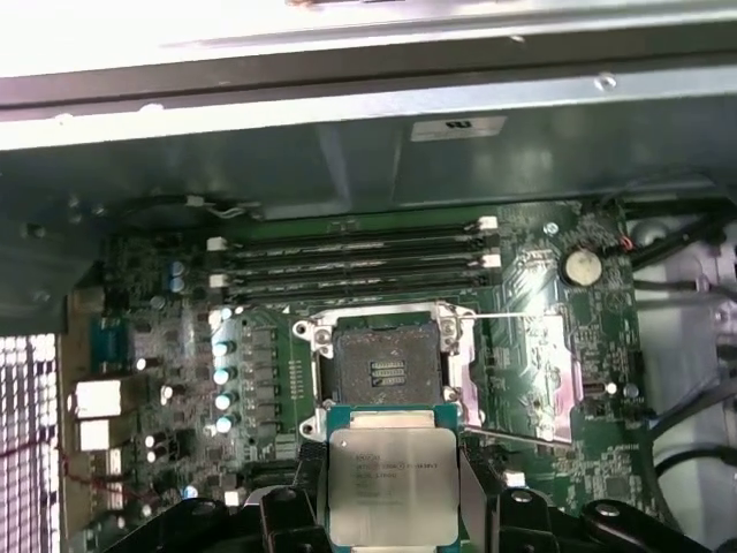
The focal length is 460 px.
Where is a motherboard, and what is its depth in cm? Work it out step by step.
Pixel: (242, 327)
Edge pixels: (94, 374), (640, 356)
Size in the image = √((640 - 94)² + (374 - 356)²) = 546 px
True size ≈ 30.0 cm
Distance from the camera = focal length · true size / size in the image = 460 · 30.0 / 546 = 25.3 cm
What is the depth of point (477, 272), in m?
0.26
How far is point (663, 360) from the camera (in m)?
0.27
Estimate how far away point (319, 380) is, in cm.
25.3
